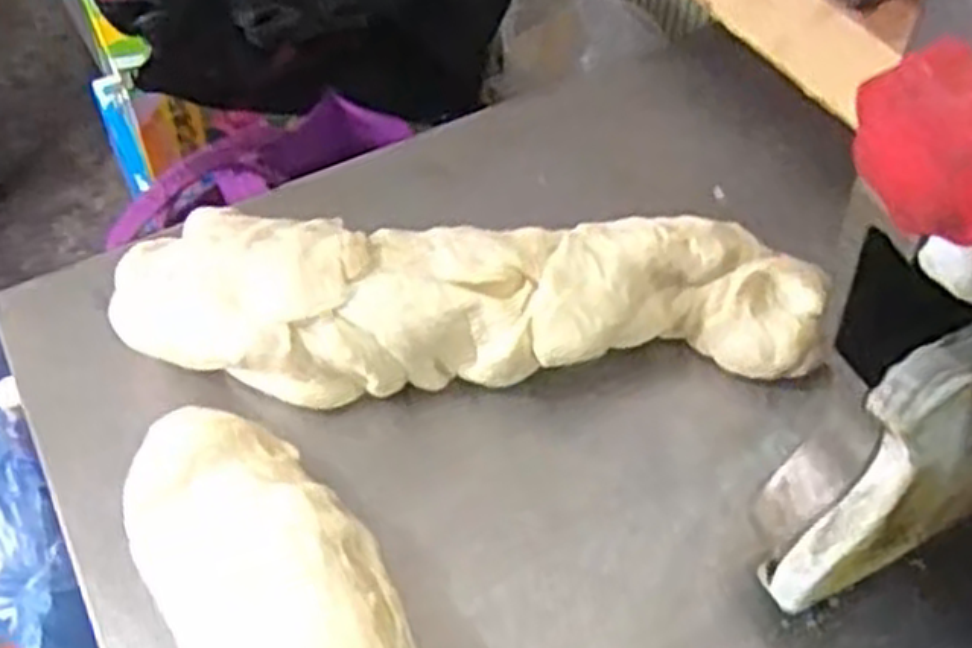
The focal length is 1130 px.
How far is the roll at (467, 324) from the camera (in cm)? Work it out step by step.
Edges: (109, 306), (821, 320)
True span ≈ 36.6 cm
Apparent span = √((821 − 109)² + (320 − 306)²) = 712 px
Depth = focal length × true span ÷ apparent span = 1130 × 36.6 ÷ 712 = 58.1 cm
